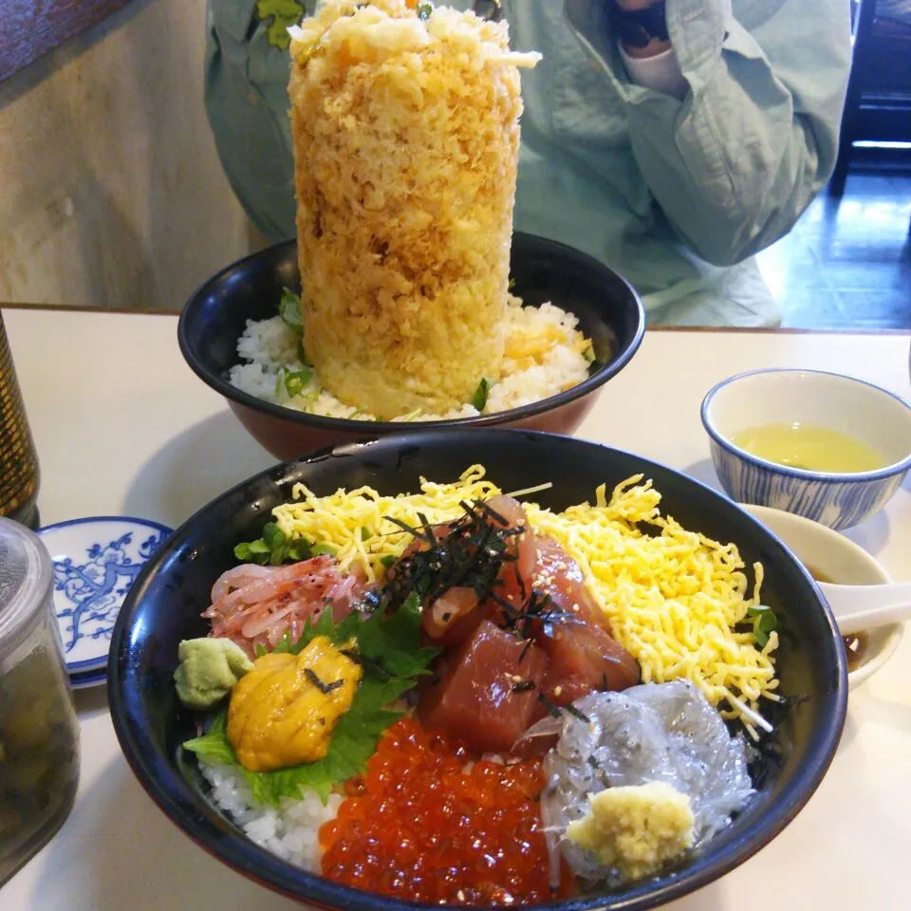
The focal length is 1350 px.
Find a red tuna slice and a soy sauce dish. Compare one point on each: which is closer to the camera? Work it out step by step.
Red tuna slice: at (485, 690), depth ~ 35.1 cm
Soy sauce dish: at (843, 572), depth ~ 42.8 cm
Comparison: 35.1 < 42.8
Closer: red tuna slice
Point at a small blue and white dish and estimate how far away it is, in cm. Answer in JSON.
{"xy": [95, 583], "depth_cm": 45.1}
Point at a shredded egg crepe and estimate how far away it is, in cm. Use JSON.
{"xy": [619, 567], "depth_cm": 39.0}
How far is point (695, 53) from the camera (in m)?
0.636
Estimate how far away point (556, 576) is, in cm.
37.6
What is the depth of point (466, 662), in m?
0.355
